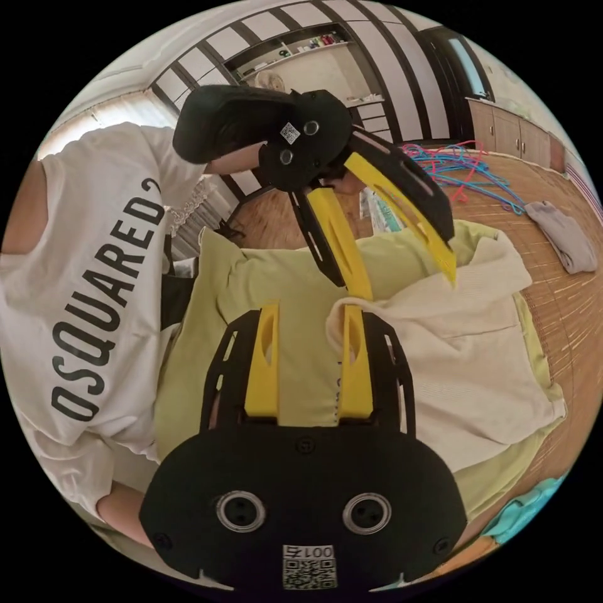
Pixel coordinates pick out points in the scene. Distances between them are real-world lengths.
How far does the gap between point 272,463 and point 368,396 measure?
43 mm

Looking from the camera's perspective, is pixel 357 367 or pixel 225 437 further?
pixel 357 367

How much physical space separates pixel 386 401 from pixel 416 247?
30.9 cm

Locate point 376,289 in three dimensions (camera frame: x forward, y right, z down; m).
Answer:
(0.274, 0.119, -0.027)

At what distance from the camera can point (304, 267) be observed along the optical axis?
31.7 cm

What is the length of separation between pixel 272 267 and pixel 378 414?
30.4 cm

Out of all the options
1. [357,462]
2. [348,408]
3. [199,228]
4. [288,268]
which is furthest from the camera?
[199,228]

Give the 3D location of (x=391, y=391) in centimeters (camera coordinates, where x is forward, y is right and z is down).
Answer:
(6.4, 3.7, 3.5)

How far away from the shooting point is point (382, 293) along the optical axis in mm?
272

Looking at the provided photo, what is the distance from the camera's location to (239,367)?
7.4 centimetres

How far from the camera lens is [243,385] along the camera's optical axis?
0.067m

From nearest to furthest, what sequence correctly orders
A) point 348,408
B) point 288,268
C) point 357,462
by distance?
point 357,462
point 348,408
point 288,268

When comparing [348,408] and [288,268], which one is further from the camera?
[288,268]

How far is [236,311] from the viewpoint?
0.299m

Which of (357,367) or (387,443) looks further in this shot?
(357,367)

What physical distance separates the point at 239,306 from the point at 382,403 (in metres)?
0.285

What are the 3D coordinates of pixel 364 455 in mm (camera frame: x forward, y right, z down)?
(40, 19, 45)

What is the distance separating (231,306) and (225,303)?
0.050ft

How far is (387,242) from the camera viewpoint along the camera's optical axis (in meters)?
0.304

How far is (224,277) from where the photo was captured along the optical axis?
0.333 m

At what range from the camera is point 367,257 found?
0.975ft

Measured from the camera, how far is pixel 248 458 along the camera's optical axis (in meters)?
0.040
